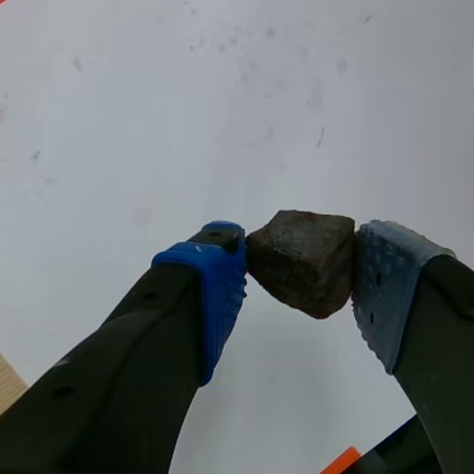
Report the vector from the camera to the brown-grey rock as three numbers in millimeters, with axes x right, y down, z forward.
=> (10, 2, 118)
